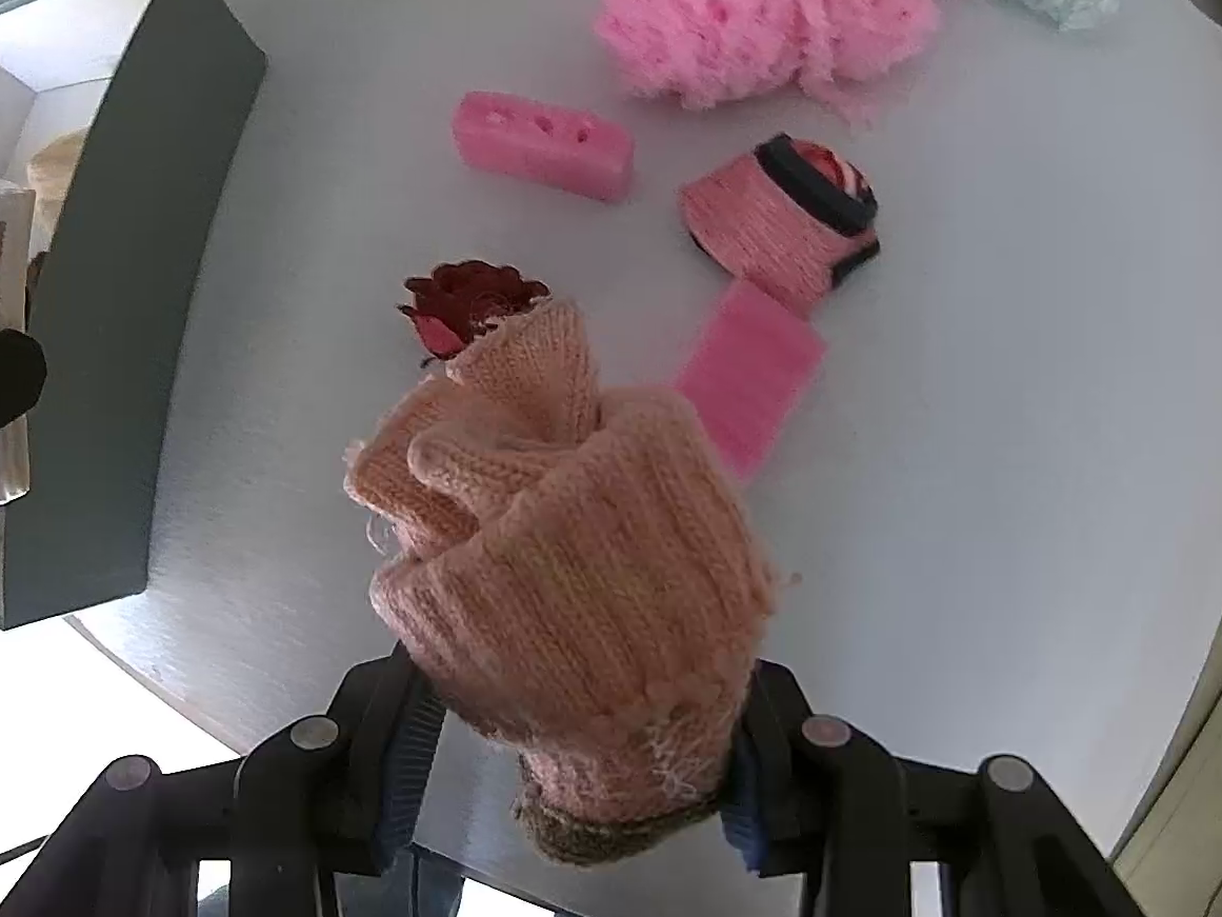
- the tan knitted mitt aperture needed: 0.045 metres
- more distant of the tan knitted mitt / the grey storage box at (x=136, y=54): the grey storage box
